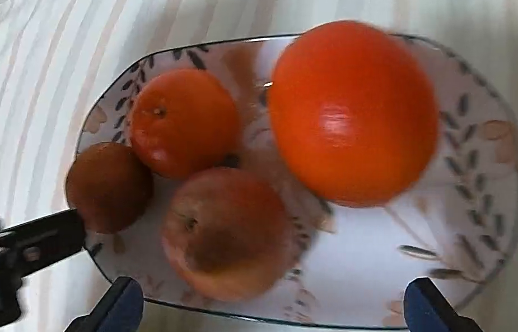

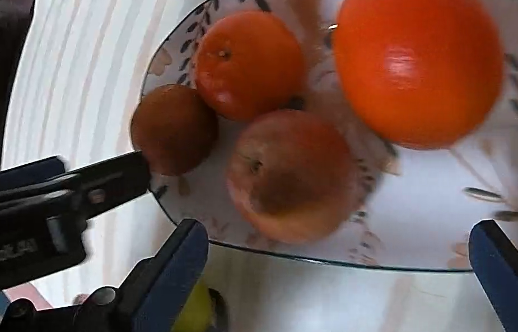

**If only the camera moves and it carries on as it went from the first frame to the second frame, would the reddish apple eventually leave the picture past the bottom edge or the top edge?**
the top edge

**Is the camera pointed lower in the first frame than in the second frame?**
no

